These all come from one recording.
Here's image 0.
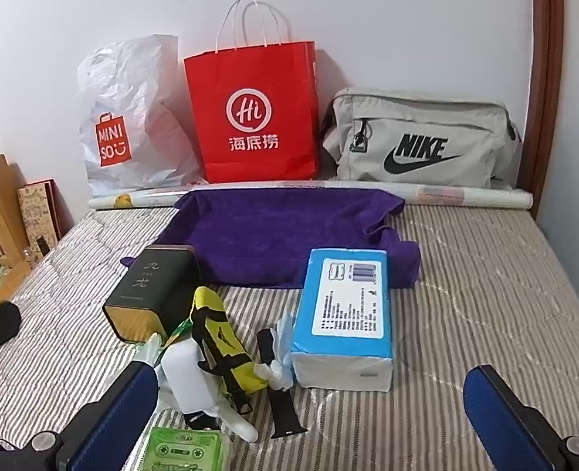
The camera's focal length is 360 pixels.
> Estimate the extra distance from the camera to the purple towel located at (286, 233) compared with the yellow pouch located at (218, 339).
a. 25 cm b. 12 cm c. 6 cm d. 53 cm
a
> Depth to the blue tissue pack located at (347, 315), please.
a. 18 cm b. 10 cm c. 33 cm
c
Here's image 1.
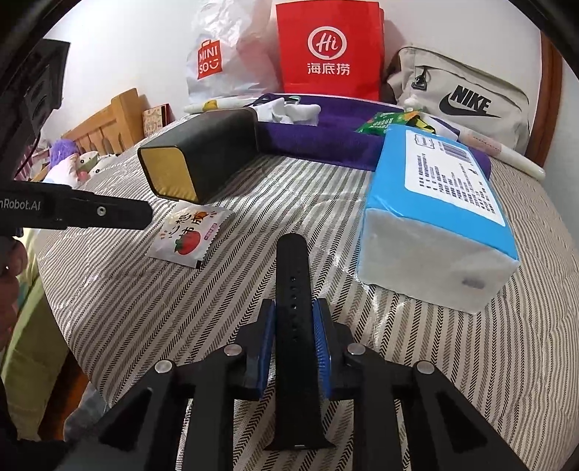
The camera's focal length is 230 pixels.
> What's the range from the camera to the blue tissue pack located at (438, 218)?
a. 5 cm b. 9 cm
b
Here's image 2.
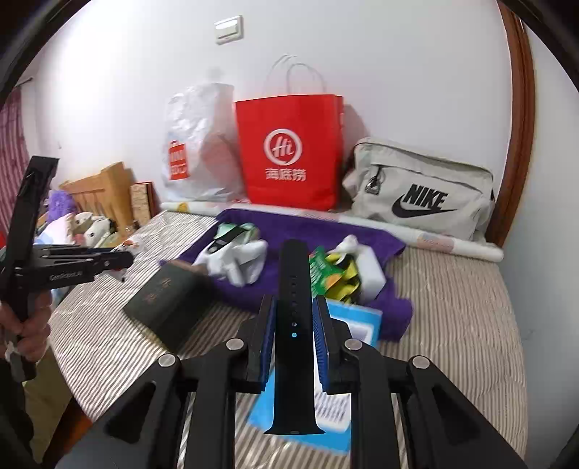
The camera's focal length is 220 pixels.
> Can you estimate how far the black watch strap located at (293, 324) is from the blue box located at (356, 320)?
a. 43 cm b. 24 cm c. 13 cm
c
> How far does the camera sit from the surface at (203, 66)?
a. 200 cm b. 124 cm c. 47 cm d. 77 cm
c
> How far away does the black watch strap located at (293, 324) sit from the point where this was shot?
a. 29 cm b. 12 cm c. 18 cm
b
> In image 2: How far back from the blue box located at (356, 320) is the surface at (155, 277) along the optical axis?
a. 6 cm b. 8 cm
a
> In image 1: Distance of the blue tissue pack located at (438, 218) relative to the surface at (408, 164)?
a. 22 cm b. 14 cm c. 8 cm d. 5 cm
d
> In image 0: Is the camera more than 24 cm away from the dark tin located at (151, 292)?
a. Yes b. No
a
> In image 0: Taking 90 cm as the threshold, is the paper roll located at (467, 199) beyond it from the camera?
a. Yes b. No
b
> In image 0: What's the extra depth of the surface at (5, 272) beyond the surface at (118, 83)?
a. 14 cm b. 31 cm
b
